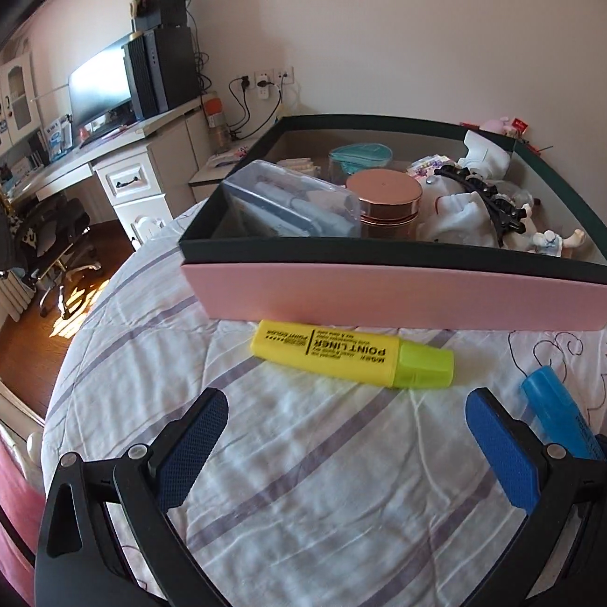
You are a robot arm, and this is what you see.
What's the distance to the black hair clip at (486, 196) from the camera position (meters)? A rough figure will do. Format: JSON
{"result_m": 0.17}
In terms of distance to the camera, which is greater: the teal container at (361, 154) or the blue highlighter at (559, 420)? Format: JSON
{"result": "teal container"}
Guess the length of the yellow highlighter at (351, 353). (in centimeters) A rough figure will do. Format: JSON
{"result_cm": 10}
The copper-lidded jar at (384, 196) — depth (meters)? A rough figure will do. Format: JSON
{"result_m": 0.15}
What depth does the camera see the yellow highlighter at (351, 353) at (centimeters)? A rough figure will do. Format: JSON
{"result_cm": 13}
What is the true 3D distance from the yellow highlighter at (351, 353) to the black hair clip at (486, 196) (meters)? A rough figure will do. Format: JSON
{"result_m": 0.14}
